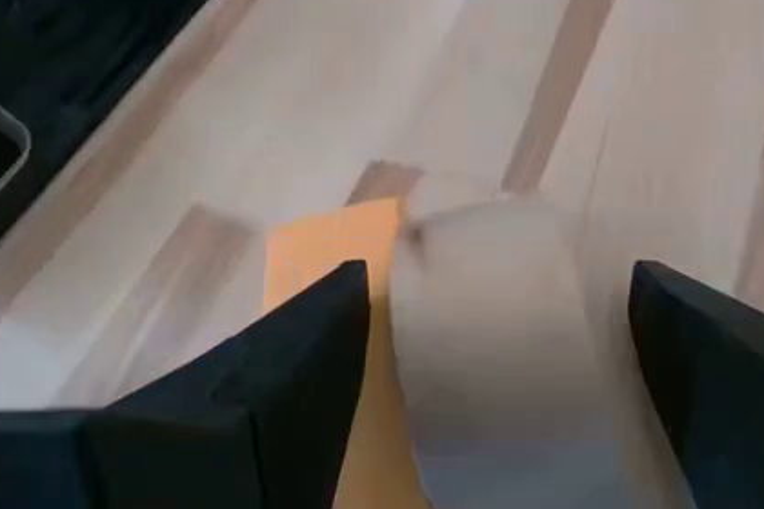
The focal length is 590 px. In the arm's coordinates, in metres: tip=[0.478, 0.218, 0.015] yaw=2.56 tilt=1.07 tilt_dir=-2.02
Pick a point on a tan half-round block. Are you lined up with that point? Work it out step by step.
Tan half-round block: pixel (497, 320)
Going straight down, the gripper lands at: (501, 290)
Gap right in the picture ≈ 0.000 m
Gap up in the picture ≈ -0.011 m
Picture right, in the arm's axes = (cos(yaw), sin(yaw)) = (cos(2.56), sin(2.56)) = (-0.836, 0.549)
Picture up, in the arm's axes = (-sin(yaw), cos(yaw)) = (-0.549, -0.836)
Move = gap right · picture right + gap up · picture up = 0.000 · (-0.836, 0.549) + (-0.011) · (-0.549, -0.836) = (0.006, 0.009) m
New position = tip + move = (0.478, 0.218) + (0.006, 0.009) = (0.484, 0.227) m
Distance to move = √(0.006² + 0.009²) = 0.011 m
Lined up (within 0.02 m)? 0.011 < 0.02, so yes
